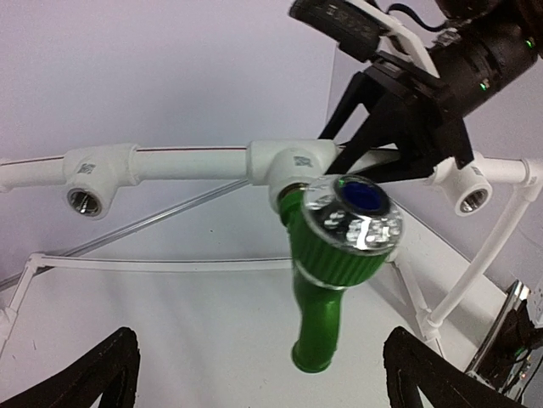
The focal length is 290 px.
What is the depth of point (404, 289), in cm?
55.0
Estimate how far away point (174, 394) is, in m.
0.388
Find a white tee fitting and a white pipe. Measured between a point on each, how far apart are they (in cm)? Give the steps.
White tee fitting: pixel (95, 170), depth ≈ 17.7 cm
White pipe: pixel (198, 163), depth ≈ 19.7 cm
Difference in the image plane ≈ 7.2 cm
Depth difference = 19.7 − 17.7 = 2.0 cm
Straight-line distance = √(difference in the image plane² + depth difference²) = √(7.2² + 2.0²) = 7.5 cm
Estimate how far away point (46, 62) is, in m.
0.383
